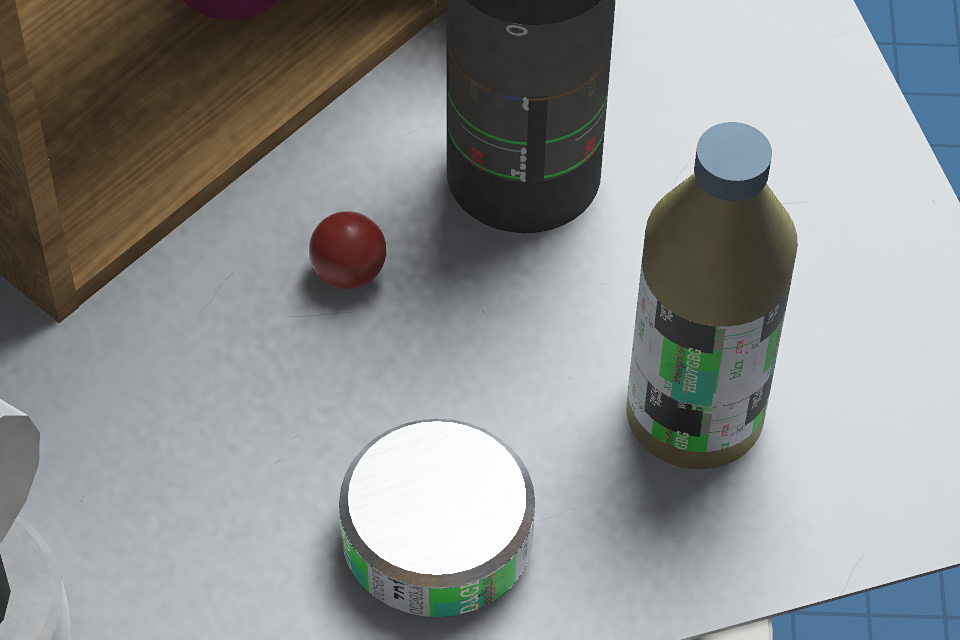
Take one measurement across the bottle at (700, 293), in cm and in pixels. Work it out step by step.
Actual span ≈ 6.2 cm
Edges: (639, 282), (785, 308)
Span in the image = √((785 − 639)² + (308 − 282)²) = 148 px
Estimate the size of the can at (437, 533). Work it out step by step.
Actual span ≈ 8.8 cm
Edges: (437, 419), (437, 617)
Span in the image = 617 − 419 = 198 px
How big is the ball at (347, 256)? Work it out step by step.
Actual span ≈ 3.6 cm
Edges: (347, 211), (347, 288)
Span in the image = 288 − 211 = 77 px
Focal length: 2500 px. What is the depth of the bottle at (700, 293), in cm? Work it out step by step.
Distance from the camera = focal length × actual span / span in the image = 2500 × 6.2 / 148 = 104.7 cm
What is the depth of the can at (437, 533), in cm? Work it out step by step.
Distance from the camera = focal length × actual span / span in the image = 2500 × 8.8 / 198 = 111.1 cm
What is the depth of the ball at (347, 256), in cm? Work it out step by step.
Distance from the camera = focal length × actual span / span in the image = 2500 × 3.6 / 77 = 116.9 cm
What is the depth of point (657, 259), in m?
1.03
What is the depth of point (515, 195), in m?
1.18
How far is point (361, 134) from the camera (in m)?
1.24
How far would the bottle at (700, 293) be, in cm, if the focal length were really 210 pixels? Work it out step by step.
Distance from the camera = focal length × actual span / span in the image = 210 × 6.2 / 148 = 8.8 cm
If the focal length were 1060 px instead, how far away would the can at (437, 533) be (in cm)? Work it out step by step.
Distance from the camera = focal length × actual span / span in the image = 1060 × 8.8 / 198 = 47.1 cm
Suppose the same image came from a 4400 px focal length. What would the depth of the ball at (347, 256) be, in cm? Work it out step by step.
Distance from the camera = focal length × actual span / span in the image = 4400 × 3.6 / 77 = 205.7 cm
